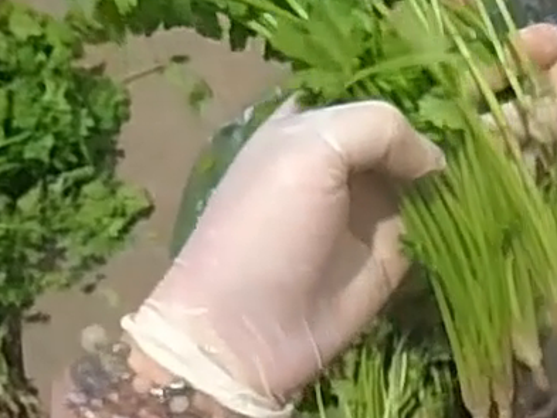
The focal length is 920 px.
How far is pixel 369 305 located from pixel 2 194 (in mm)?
530

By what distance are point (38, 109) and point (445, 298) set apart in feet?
1.651

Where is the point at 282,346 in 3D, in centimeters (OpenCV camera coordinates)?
(0.2, 4.4, 29.5)

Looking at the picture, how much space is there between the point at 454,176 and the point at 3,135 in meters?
0.516

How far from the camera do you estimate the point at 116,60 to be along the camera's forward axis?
854mm

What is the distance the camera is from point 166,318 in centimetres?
29.1

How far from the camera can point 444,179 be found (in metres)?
0.328

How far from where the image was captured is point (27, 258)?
798mm

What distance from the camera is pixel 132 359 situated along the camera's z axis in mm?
293

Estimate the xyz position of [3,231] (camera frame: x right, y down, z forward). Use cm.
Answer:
(-21.2, 1.9, 77.3)

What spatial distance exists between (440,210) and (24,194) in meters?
0.538

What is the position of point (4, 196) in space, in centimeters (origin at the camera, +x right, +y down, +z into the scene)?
(-21.5, -0.9, 79.2)

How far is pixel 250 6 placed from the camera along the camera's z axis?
1.025 ft

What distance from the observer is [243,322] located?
289mm

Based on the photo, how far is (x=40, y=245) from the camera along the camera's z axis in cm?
80.3

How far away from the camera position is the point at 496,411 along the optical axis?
0.358 m
